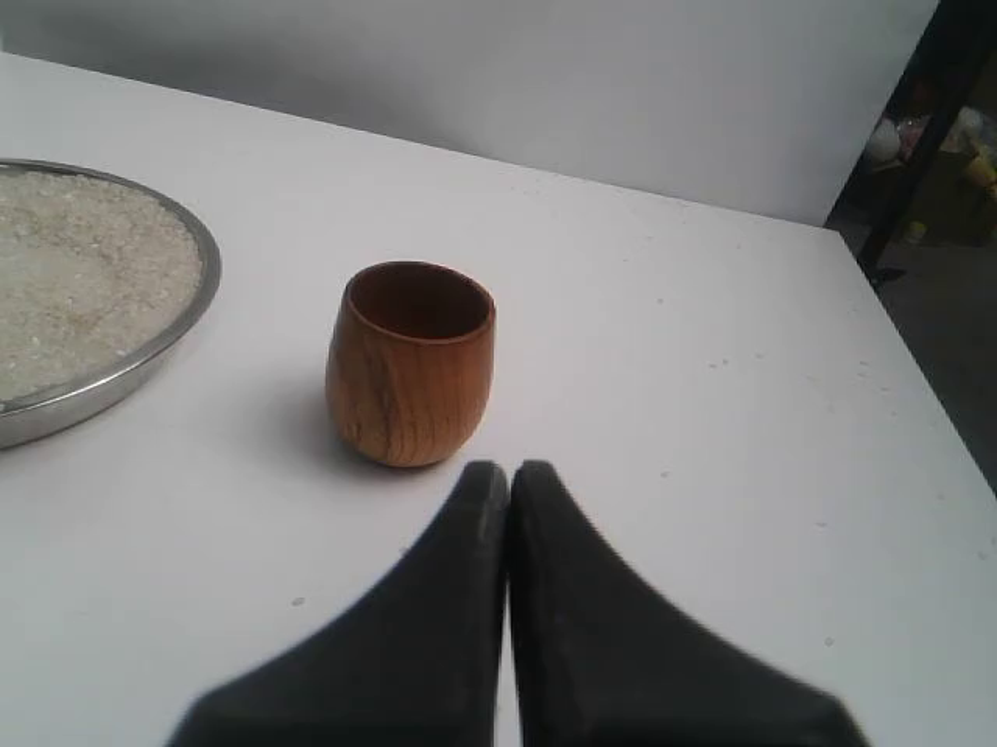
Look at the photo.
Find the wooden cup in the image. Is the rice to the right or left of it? Left.
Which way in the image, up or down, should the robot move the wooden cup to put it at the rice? Up.
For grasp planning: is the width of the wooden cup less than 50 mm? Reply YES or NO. NO.
